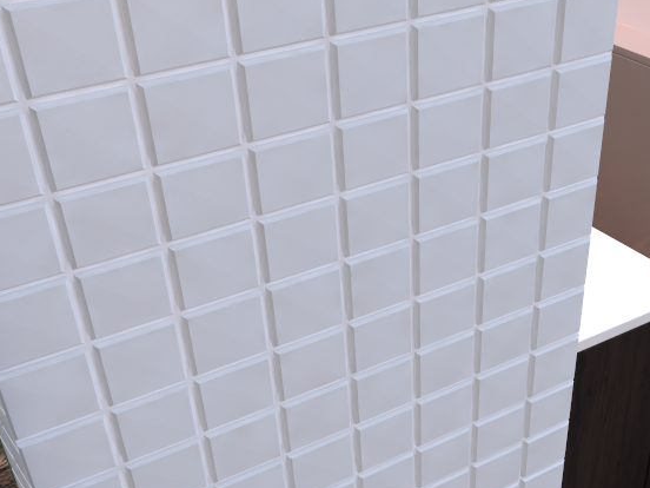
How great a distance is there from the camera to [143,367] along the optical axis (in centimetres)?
23

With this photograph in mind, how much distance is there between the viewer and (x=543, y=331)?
0.99 feet

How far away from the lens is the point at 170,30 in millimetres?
199

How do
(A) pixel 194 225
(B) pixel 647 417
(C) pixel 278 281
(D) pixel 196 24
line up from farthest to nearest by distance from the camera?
(B) pixel 647 417 → (C) pixel 278 281 → (A) pixel 194 225 → (D) pixel 196 24

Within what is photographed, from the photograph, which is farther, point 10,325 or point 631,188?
point 631,188

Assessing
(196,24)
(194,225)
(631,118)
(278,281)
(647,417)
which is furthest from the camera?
(631,118)

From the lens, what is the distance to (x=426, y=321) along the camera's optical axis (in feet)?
0.90

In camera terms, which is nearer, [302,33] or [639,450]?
[302,33]

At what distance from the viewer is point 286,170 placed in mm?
227

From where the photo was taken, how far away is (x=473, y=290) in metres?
0.28

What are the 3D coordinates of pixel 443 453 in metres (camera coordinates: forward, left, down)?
(0.31, -0.04, 0.06)

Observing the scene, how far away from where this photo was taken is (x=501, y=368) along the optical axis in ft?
0.99

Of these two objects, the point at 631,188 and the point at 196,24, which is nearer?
the point at 196,24

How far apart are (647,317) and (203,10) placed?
0.64 meters

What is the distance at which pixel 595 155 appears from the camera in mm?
276

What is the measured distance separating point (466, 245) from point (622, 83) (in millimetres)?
1755

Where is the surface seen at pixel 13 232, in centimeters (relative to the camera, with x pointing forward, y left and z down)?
(20, 6, 0)

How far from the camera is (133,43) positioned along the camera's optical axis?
0.20 metres

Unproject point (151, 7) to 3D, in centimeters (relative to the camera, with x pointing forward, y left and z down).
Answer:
(20, 3, -4)

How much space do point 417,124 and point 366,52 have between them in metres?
0.02

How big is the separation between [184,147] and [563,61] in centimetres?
10

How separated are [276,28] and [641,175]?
1850 millimetres

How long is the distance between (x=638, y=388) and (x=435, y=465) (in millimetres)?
555
